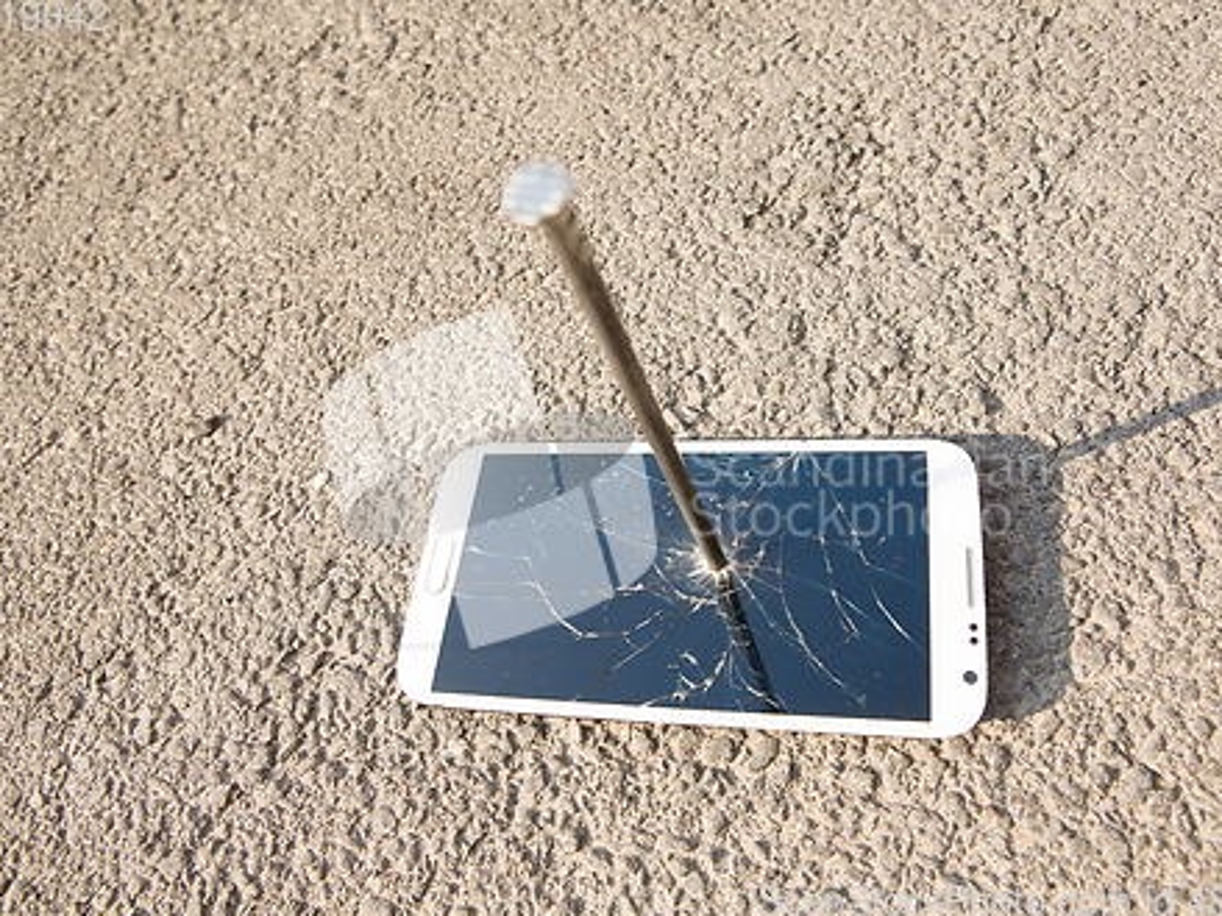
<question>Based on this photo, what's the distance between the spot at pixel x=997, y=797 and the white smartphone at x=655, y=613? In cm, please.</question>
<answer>About 10.3 centimetres, straight-line.</answer>
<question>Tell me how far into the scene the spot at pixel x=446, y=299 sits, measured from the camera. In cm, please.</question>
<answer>I'd estimate 48.4 centimetres.</answer>
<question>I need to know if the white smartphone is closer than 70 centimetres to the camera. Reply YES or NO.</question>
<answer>YES</answer>
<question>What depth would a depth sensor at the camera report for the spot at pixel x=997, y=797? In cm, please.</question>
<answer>36.2 centimetres from the camera.</answer>
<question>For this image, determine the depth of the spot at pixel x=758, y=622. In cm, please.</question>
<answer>The depth is 38.5 centimetres.</answer>
